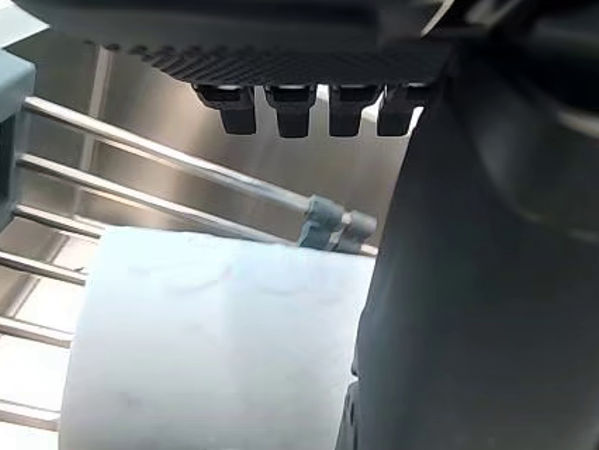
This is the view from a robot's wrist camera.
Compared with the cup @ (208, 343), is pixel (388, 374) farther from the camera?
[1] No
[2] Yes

[1]

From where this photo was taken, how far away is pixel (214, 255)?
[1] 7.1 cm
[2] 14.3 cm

[2]

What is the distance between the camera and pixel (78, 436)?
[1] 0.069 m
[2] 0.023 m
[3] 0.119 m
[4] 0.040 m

[3]

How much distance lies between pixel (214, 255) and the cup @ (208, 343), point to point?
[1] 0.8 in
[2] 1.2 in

[2]

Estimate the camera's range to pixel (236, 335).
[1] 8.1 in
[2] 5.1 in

[2]

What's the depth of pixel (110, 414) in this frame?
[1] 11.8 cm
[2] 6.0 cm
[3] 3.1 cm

[1]

